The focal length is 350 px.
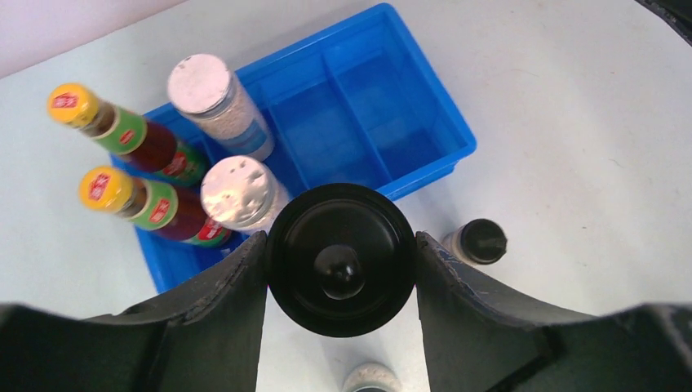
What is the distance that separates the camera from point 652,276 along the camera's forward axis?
0.393 metres

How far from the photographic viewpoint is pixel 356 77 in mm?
460

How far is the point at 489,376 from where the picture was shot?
6.9cm

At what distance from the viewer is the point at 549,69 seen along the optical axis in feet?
1.485

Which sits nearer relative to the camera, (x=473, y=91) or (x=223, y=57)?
(x=473, y=91)

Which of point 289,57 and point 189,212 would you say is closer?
point 189,212

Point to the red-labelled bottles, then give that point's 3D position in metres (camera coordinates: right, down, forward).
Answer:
(151, 204), at (-0.156, 0.006, 0.276)

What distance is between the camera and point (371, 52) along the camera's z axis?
452mm

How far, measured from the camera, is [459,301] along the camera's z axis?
0.084m

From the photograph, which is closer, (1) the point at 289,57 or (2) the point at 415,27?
(1) the point at 289,57

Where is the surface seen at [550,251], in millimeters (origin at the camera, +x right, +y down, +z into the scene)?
(235, 63, 405)

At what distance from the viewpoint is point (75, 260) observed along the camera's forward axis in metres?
0.434

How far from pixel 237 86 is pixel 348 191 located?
22.4 cm

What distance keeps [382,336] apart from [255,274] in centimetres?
32.3

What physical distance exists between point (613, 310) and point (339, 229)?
0.406 m

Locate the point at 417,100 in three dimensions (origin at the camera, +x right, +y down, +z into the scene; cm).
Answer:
(8.4, -11.8, 42.4)

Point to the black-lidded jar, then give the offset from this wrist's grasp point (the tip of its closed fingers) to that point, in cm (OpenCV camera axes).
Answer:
[340, 260], offset (-0.1, 0.5, -2.3)

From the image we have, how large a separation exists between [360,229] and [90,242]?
1.471 feet

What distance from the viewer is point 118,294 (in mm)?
422
